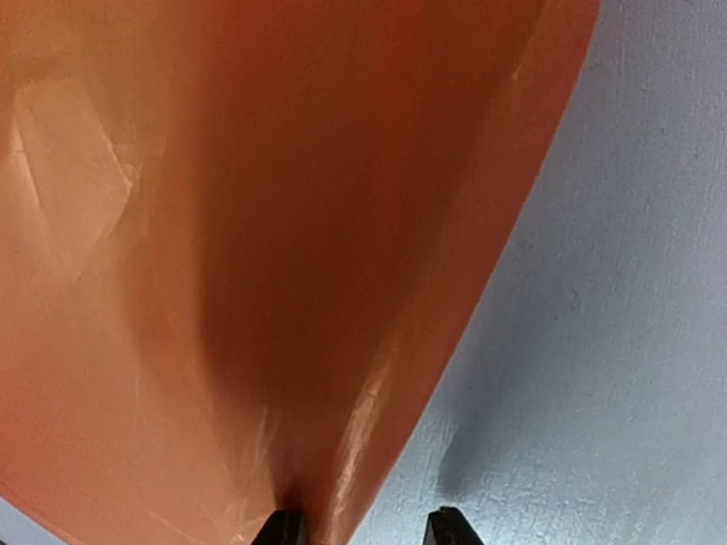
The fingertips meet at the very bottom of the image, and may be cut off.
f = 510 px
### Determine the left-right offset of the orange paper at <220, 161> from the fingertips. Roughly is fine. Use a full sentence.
The left-right offset of the orange paper at <220, 161> with respect to the end effector is 1 inch left.

